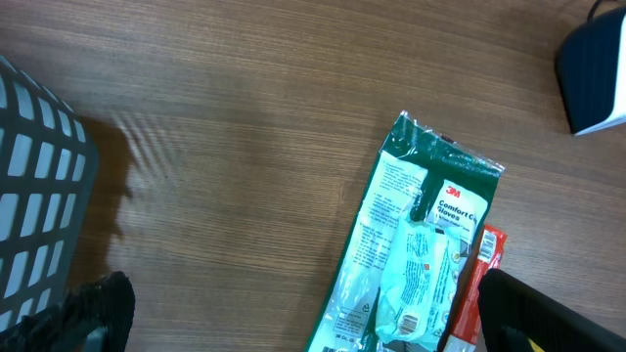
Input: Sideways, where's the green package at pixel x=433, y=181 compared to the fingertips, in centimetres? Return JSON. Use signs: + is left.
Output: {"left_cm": -12.3}
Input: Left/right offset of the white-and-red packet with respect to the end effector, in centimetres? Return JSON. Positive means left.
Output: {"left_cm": -19.3}
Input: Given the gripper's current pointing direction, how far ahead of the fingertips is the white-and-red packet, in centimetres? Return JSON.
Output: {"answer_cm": 20.9}
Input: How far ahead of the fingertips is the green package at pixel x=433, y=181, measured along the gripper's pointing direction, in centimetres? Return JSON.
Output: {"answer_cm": 22.0}
